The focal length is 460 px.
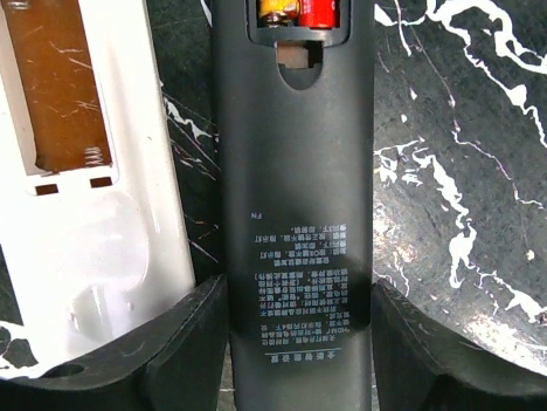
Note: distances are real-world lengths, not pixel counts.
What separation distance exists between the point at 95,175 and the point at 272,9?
64 millimetres

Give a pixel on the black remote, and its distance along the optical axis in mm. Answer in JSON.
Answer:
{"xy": [299, 179], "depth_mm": 132}

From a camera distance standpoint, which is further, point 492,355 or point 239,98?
point 239,98

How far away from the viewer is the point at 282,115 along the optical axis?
12.9cm

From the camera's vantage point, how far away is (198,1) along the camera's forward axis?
0.452ft

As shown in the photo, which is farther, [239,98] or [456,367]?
[239,98]

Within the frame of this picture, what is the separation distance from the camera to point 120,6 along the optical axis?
115 millimetres

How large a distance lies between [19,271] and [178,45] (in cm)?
7.8

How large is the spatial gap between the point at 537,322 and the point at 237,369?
120 millimetres

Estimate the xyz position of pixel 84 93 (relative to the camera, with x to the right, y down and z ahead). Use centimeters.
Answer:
(-5.0, -3.0, 12.6)

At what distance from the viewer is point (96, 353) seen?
0.283 ft

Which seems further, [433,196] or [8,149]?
[433,196]

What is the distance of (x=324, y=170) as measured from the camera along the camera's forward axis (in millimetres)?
132

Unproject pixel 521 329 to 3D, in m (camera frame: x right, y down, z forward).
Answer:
(0.099, 0.049, 0.172)

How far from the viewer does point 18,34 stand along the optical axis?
0.120 m

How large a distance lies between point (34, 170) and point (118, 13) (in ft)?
0.152

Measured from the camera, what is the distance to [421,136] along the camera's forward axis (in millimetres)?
154

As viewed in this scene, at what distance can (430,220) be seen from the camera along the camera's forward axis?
0.521ft

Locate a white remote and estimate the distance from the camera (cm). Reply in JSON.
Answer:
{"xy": [150, 179], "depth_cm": 12.7}
